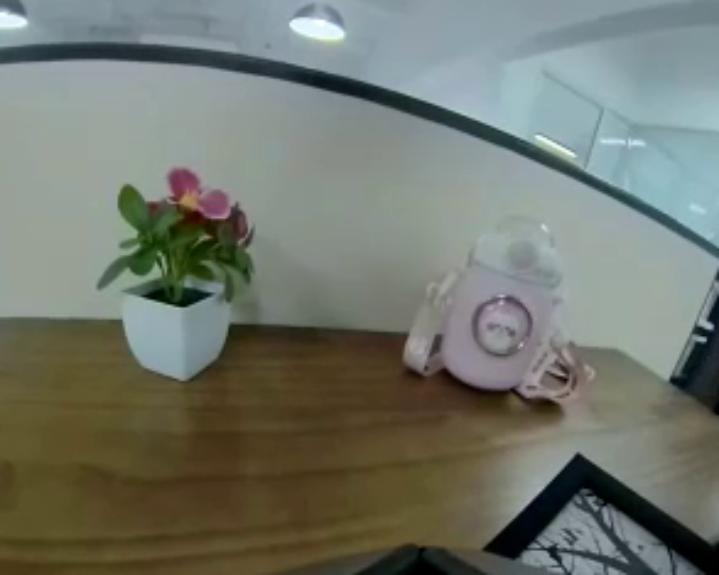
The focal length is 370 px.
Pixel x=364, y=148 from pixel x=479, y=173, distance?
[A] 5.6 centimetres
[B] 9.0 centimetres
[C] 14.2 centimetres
[C] 14.2 centimetres
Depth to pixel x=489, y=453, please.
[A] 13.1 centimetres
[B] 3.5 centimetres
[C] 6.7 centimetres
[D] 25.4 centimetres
[D] 25.4 centimetres
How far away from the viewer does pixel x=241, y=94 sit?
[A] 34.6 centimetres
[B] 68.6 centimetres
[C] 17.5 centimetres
[A] 34.6 centimetres
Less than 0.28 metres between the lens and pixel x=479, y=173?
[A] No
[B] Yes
[A] No
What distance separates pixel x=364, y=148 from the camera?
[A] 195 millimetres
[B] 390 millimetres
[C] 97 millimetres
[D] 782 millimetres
[B] 390 millimetres
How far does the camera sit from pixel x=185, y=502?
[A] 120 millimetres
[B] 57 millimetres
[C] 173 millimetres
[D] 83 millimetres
[C] 173 millimetres
